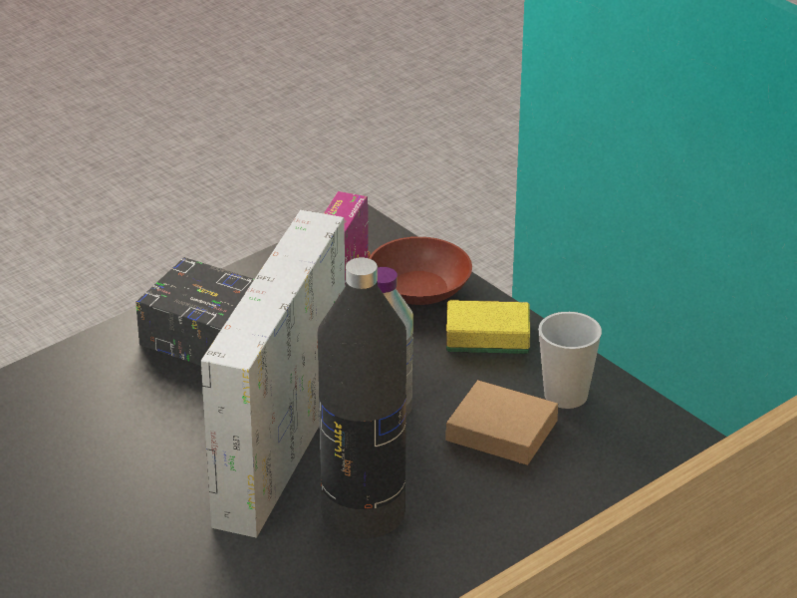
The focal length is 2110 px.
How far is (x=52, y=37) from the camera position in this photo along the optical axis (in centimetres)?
473.7

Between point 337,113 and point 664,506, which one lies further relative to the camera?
point 337,113

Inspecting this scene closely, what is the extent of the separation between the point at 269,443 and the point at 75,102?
2.47 meters

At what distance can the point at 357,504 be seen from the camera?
215.2 cm

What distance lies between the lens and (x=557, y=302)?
9.648ft

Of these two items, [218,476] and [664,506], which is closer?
[664,506]

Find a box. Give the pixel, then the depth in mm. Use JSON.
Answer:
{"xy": [269, 374], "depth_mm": 2119}

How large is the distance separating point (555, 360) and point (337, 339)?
0.35m

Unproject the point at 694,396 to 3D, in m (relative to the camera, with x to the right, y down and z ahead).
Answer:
(0.392, 0.128, 2.783)

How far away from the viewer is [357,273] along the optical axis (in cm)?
202.4

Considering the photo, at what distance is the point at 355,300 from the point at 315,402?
0.29 metres

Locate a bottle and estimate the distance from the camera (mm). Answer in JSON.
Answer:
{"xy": [362, 409], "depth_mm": 2079}

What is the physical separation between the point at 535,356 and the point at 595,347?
0.448ft

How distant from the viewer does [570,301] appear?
9.569ft

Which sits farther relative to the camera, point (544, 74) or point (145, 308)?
point (544, 74)

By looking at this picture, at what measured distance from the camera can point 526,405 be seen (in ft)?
7.61

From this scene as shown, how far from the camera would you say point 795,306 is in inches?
101.08

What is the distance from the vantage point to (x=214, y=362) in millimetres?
2061

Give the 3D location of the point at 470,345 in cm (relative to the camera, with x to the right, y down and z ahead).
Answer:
(8.3, 5.4, 243.4)
